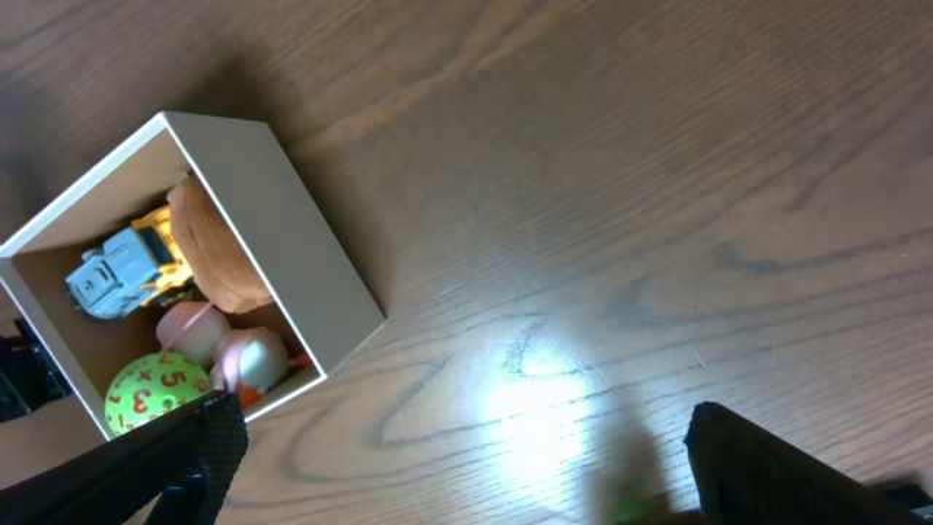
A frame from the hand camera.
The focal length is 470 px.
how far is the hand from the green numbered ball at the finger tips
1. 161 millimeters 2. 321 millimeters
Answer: 2.
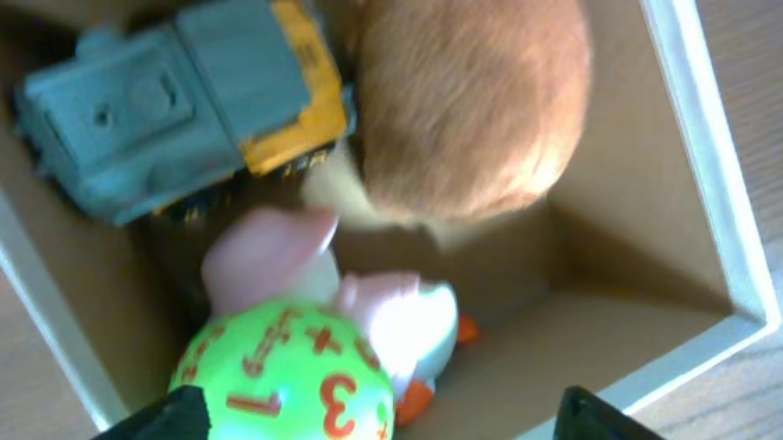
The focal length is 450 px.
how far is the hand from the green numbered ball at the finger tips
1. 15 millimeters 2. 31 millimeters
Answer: 2.
